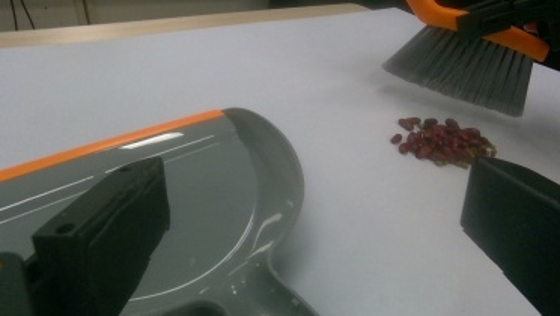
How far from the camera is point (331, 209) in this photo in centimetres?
21.4

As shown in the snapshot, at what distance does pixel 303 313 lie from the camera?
124mm

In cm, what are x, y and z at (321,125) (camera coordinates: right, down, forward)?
(3.6, -2.9, 28.7)

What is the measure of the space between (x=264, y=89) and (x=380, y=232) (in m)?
0.18

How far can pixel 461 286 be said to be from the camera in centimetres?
18.4

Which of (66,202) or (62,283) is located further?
(66,202)

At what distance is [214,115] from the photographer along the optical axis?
0.868 feet

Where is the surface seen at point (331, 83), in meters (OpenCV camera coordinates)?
(0.056, -0.081, 0.352)

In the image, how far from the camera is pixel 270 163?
0.24 meters

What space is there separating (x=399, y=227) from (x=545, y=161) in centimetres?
19.5

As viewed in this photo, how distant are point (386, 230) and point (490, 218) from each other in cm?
13.4

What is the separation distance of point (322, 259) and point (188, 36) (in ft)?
1.02

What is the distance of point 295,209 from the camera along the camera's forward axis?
0.21m

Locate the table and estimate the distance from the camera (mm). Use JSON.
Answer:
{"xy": [190, 65], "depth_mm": 334}

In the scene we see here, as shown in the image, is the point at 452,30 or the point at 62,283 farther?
the point at 452,30

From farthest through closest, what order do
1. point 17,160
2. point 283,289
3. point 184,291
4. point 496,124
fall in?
point 496,124 → point 17,160 → point 184,291 → point 283,289

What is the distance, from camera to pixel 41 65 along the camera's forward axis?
0.29 meters

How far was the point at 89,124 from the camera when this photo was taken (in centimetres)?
24.3
